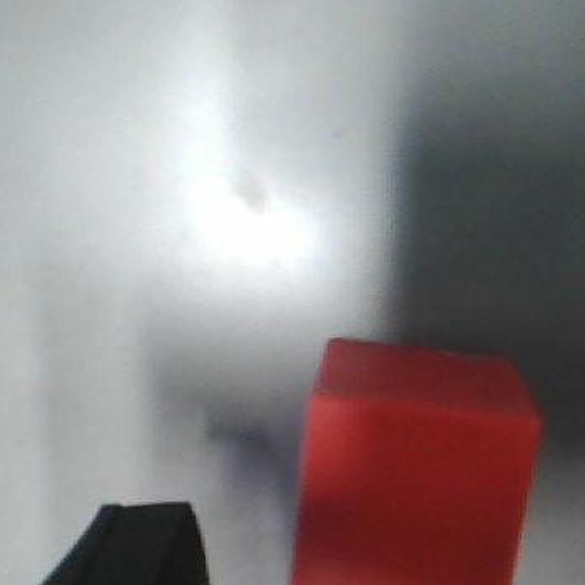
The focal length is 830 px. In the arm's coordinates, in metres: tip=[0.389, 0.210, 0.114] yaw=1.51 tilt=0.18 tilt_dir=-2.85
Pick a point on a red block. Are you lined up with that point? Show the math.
Red block: at (420, 448)
Spot straight below the gripper: (399, 527)
Offset right in the picture: about 0.003 m
Offset up in the picture: about 0.013 m
Picture right, in the arm's axes = (cos(yaw), sin(yaw)) = (cos(1.51), sin(1.51)) = (0.061, 0.998)
Picture up, in the arm's axes = (-sin(yaw), cos(yaw)) = (-0.998, 0.061)
Move = offset right * picture right + offset up * picture up = 0.003 * (0.061, 0.998) + 0.013 * (-0.998, 0.061) = (-0.013, 0.004) m
Target = tip + move = (0.389, 0.210) + (-0.013, 0.004) = (0.376, 0.214) m
Distance to move = sqrt((-0.013)^2 + 0.004^2) = 0.014 m
Lined up (within 0.02 m)? 0.014 < 0.02, so yes
